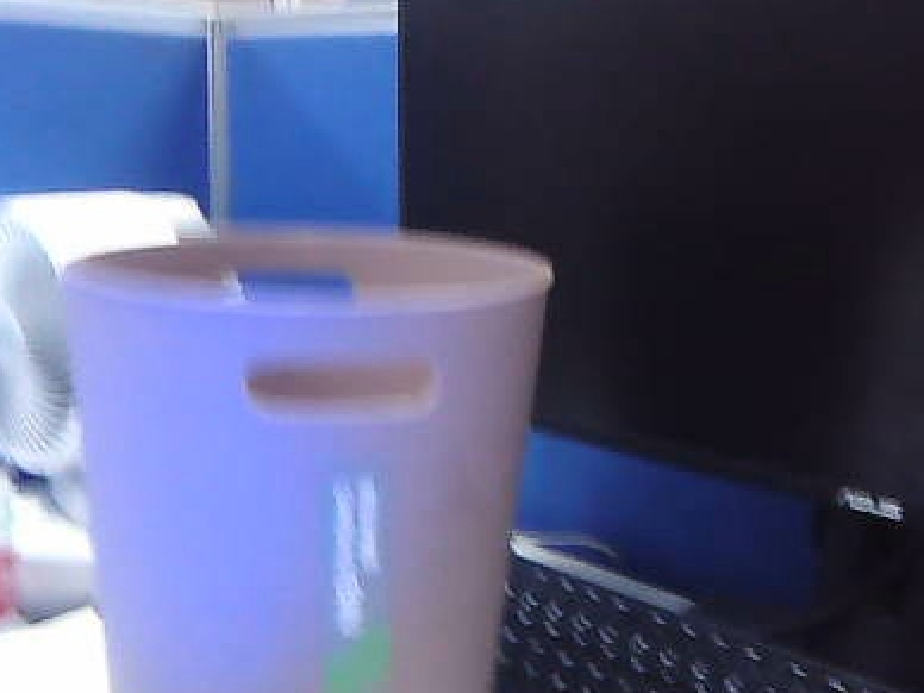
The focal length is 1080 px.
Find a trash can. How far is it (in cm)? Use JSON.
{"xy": [306, 401], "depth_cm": 36.4}
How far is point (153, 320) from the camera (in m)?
0.361
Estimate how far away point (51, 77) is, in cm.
88.5
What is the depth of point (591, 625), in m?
0.616
